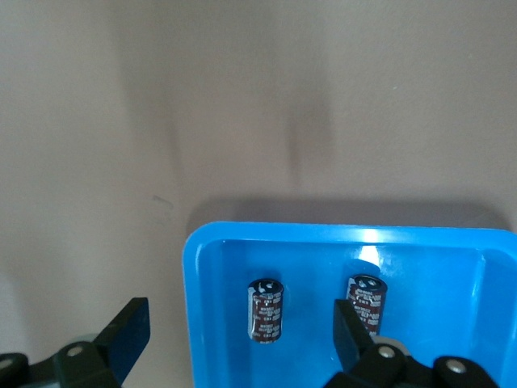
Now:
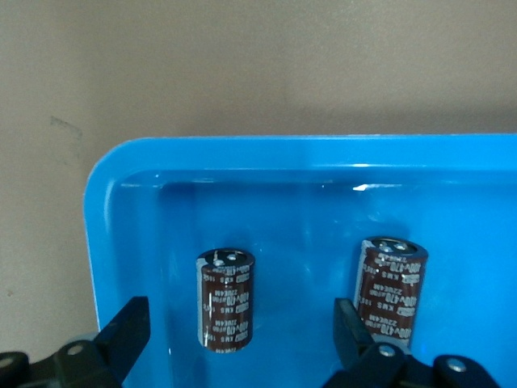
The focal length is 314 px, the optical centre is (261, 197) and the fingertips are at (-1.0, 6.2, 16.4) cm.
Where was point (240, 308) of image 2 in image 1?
[275, 317]
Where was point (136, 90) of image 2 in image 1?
[208, 181]
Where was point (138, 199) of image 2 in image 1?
[212, 251]
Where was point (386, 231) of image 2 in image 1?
[365, 271]
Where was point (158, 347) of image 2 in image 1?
[221, 340]
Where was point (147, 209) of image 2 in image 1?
[217, 257]
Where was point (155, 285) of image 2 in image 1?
[220, 302]
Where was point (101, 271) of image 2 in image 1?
[192, 297]
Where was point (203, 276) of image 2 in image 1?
[253, 298]
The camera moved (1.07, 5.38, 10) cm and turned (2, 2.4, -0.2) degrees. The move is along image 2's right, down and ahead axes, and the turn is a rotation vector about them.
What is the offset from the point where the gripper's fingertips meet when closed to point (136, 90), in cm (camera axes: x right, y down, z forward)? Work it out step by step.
In image 1: (208, 181)
Lens distortion: small
With the camera's turn undone = (208, 181) rotated by (-2, -2.4, 0.2) degrees = (194, 192)
Shift in y = 192 - 90 = 102 px
Pixels from centre = 192 - 197 = -5 px
Depth = (focal length * move down - pixels from centre * move ahead) / shift = (314 * 5.38 - (-5) * 10) / 102 = (1689.32 - (-50)) / 102 = 1739.32 / 102 = 17.1 cm
Right of the camera = (x - centre x) * depth / focal length = (136 - 261) * 17.1 / 314 = -6.8 cm
Down from the camera = (y - centre y) * depth / focal length = (90 - 197) * 17.1 / 314 = -5.8 cm
Offset = (right, down, depth) - fingertips = (-6.8, -5.8, 17.1) - (-1.0, 6.2, 16.4) = (-5.8, -12.0, 0.7) cm
Would closing now pinch that exact spot? no
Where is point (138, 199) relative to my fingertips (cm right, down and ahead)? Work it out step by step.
In image 1: (212, 251)
Lens distortion: small
With the camera's turn undone = (212, 251) rotated by (-2, -2.4, 0.2) degrees = (198, 263)
Shift in y = 263 - 199 = 64 px
Pixels from centre = 263 - 197 = 66 px
Depth = (focal length * move down - pixels from centre * move ahead) / shift = (314 * 5.38 - 66 * 10) / 64 = (1689.32 - 660) / 64 = 1029.32 / 64 = 16.1 cm
Right of the camera = (x - centre x) * depth / focal length = (138 - 261) * 16.1 / 314 = -6.3 cm
Down from the camera = (y - centre y) * depth / focal length = (199 - 197) * 16.1 / 314 = 0.1 cm
Offset = (right, down, depth) - fingertips = (-6.3, 0.1, 16.1) - (-1.0, 6.2, 16.4) = (-5.3, -6.1, -0.3) cm
Would closing now pinch that exact spot? no
